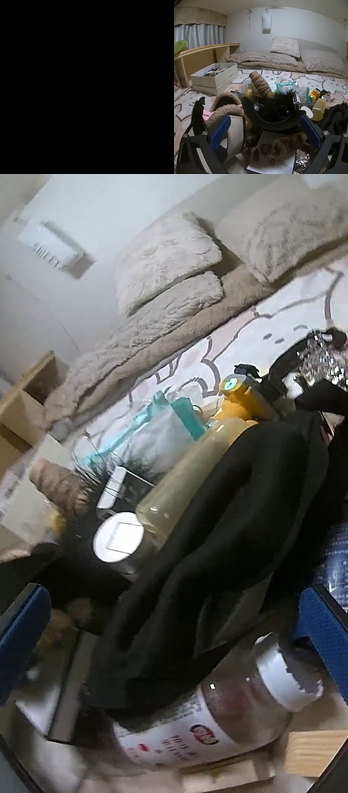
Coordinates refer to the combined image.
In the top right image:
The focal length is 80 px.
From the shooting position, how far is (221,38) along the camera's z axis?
43.37 inches

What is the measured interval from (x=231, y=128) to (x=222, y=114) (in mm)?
84

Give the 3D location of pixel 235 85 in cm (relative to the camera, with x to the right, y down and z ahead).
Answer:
(-17.4, -0.9, 54.8)

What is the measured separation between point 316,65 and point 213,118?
0.976 m

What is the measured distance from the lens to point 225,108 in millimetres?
199

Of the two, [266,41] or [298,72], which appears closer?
[298,72]

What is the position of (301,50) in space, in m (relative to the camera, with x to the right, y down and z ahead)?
(0.549, -0.512, 0.967)

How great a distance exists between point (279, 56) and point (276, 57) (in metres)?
0.060

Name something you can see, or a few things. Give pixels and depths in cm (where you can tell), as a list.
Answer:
- black feathered headband (278, 107): 24.7 cm
- yellow bottle (318, 109): 20.7 cm
- wooden shelf (198, 56): 70.2 cm
- cartoon-print bedsheet (178, 120)
- white box (214, 76)
- rope spool (261, 84)

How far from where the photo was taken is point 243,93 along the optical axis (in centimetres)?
35.5

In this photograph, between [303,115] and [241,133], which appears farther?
[241,133]

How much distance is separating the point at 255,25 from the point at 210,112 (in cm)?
130.8

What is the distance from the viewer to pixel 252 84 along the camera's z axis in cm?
35.1

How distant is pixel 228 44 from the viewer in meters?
0.911

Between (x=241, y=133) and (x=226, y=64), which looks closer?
(x=241, y=133)

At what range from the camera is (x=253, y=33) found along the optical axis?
3.600ft

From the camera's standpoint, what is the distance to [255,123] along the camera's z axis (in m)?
0.129

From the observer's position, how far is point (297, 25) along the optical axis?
891 millimetres
